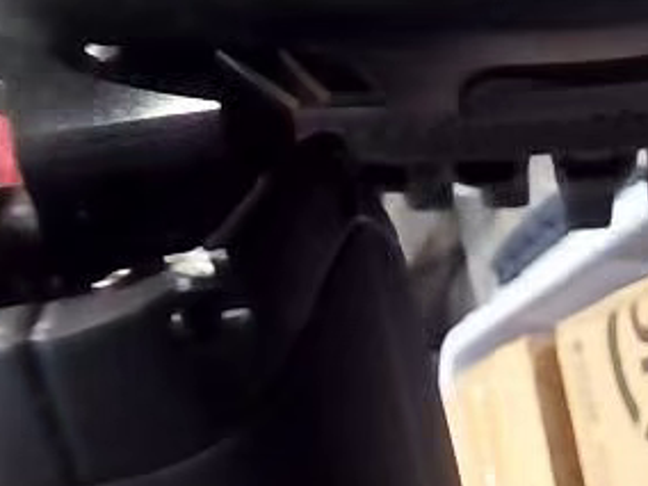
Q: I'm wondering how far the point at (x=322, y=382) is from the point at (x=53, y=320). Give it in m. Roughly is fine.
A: The distance is about 0.02 m.
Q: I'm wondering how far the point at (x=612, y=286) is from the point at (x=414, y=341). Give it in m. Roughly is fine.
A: The distance is about 0.27 m.
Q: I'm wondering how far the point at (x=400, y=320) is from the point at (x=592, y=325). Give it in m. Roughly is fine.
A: The distance is about 0.28 m.
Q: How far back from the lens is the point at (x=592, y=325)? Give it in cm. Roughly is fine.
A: That's 32 cm.
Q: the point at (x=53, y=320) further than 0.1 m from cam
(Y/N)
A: N
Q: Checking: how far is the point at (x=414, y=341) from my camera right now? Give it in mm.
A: That's 75 mm.
